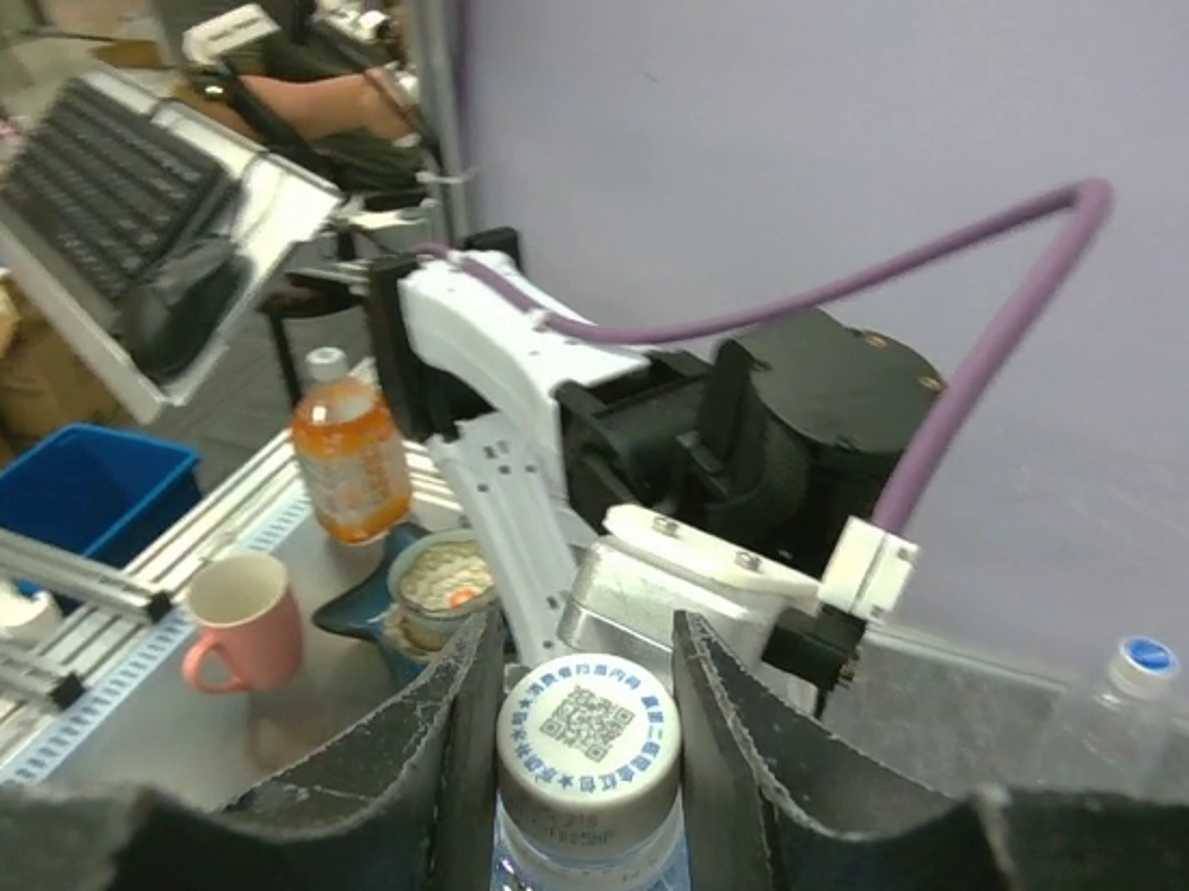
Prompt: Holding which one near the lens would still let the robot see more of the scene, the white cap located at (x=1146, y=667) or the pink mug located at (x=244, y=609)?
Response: the white cap

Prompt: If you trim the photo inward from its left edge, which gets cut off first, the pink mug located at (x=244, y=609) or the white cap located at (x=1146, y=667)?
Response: the pink mug

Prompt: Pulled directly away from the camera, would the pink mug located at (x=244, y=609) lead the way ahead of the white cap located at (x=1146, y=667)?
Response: yes

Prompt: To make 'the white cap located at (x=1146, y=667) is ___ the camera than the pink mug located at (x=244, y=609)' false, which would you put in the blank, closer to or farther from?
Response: farther from

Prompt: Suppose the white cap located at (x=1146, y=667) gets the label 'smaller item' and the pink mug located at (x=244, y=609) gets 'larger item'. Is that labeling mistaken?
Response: no

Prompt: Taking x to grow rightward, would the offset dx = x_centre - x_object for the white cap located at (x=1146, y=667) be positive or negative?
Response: negative

